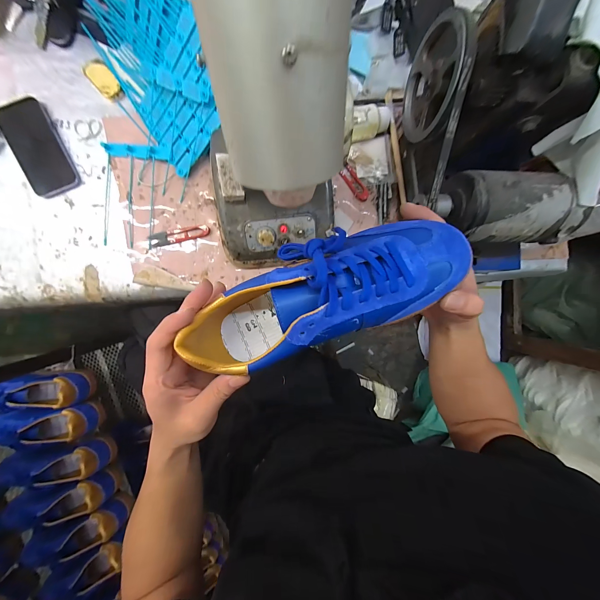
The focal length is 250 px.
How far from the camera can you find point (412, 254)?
0.204 metres

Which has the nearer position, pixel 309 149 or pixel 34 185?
pixel 309 149

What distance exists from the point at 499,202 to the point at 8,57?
758 millimetres

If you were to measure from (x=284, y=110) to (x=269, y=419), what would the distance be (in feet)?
1.467

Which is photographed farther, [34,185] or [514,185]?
[34,185]

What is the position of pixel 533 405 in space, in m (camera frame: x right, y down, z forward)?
(0.959, 0.434, 1.035)

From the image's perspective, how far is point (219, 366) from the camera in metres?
0.207

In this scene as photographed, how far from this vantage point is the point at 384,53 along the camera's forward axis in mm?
451

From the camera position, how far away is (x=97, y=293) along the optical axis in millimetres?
430

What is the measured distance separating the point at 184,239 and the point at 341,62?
1.279 ft

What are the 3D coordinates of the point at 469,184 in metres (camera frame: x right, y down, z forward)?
(0.206, -0.140, 0.306)

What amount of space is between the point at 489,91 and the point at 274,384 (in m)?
0.482

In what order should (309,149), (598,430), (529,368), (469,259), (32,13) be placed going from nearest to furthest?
1. (309,149)
2. (469,259)
3. (32,13)
4. (598,430)
5. (529,368)

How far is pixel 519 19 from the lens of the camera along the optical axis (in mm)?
219

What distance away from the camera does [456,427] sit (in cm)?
37.8

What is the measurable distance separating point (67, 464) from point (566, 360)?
163.5cm

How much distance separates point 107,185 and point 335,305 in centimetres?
46.7

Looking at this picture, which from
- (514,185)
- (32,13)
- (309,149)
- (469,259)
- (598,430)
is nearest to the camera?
(309,149)

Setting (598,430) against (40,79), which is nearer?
(40,79)

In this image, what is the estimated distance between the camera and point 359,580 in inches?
7.23

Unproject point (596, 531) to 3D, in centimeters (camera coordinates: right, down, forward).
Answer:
(21.9, 17.1, 18.6)

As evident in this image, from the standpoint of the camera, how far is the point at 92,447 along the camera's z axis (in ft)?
1.908

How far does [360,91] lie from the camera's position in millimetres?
462
